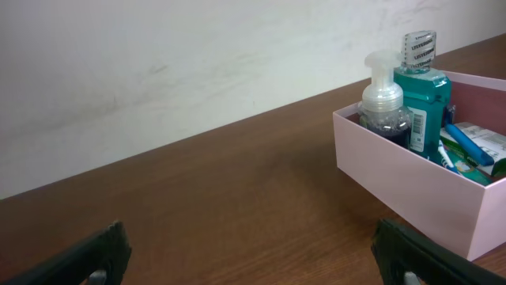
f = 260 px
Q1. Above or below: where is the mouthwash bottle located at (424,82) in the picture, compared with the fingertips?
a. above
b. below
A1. a.

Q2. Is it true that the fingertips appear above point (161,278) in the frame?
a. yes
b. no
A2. a.

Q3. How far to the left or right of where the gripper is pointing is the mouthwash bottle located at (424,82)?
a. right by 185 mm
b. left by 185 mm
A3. a.

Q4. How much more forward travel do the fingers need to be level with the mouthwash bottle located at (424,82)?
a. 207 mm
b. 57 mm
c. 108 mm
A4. a.

